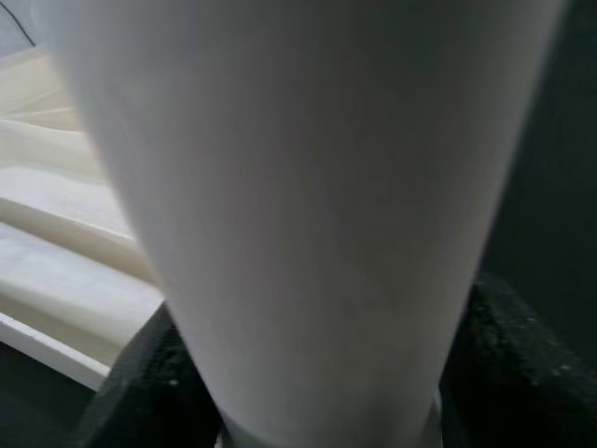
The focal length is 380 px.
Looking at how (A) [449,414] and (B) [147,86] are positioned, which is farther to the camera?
(A) [449,414]

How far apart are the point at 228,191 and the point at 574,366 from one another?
0.182ft

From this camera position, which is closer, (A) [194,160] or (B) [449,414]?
(A) [194,160]

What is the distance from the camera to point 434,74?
1.55 inches

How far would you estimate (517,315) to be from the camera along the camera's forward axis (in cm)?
6.2

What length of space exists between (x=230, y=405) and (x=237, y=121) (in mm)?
45

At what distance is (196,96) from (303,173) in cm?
1.4

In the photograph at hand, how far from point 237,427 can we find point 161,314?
2.3cm

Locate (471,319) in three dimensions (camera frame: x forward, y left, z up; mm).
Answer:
(63, -29, -17)

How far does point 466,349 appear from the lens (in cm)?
6.4

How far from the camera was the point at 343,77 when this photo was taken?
1.53 inches

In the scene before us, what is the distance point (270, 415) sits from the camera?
0.056 metres

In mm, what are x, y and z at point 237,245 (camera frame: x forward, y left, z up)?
(49, 8, -3)

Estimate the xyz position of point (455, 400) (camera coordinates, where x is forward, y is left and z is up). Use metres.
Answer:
(0.066, -0.028, -0.032)

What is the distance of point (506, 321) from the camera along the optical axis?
6.0 cm

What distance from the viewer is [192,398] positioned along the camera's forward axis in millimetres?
61

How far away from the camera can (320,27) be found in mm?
37

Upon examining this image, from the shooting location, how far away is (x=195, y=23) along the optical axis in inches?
1.47

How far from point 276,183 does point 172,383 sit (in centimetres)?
3.7

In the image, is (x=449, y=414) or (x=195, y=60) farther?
(x=449, y=414)

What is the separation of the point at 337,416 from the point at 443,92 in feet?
0.151
